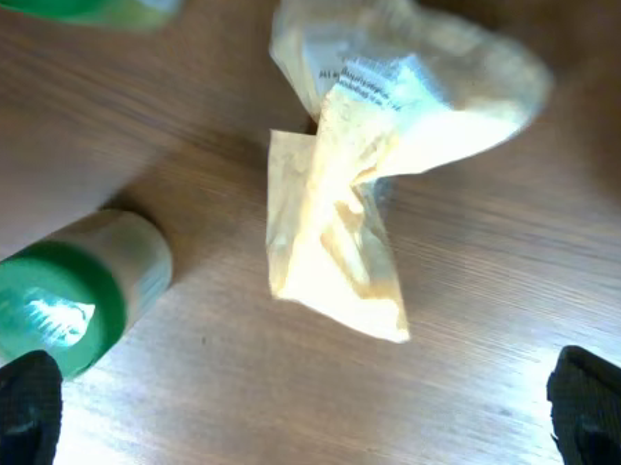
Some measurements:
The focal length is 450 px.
(1) Is the green-lidded jar at column 64, row 294 more than 0.15 metres wide, edge to edge? Reply YES or NO.
Solution: NO.
